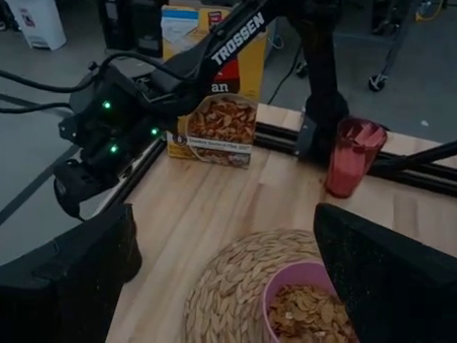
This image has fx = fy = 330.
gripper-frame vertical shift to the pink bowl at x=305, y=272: Down by 27.4 centimetres.
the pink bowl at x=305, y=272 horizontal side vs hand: Right.
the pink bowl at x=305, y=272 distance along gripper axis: 31.9 centimetres.
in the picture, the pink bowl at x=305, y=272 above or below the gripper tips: Below.
